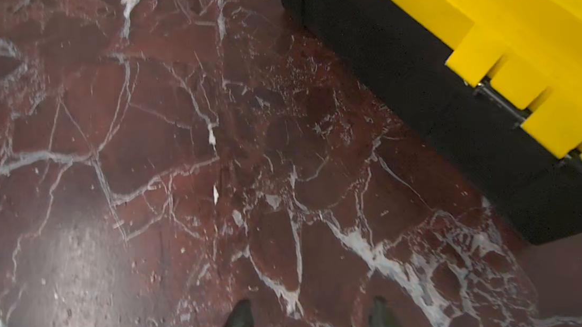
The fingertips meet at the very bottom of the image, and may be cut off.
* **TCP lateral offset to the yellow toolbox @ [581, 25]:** Right 5.0 inches
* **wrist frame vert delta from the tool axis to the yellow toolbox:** Up 1.9 inches
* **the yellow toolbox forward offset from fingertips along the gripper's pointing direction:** 4.1 inches
